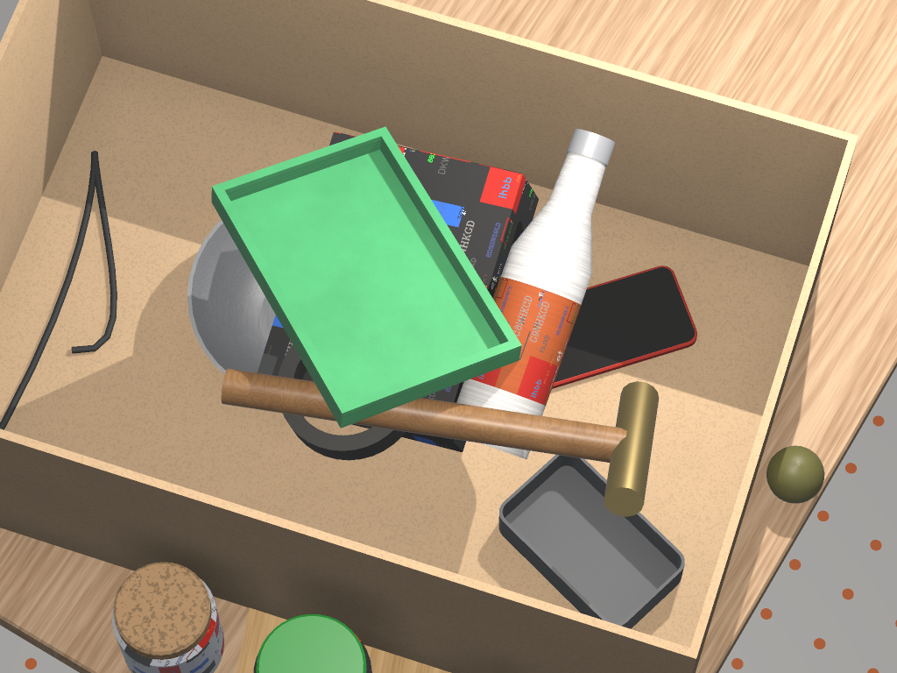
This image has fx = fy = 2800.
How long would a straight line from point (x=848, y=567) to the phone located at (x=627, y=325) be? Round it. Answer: 0.7 metres or so.
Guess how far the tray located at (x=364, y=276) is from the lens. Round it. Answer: Roughly 2.0 metres from the viewpoint.
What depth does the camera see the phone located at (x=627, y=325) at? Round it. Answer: It's roughly 2.1 metres from the lens.
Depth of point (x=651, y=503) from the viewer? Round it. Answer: Looks like 2.1 metres.
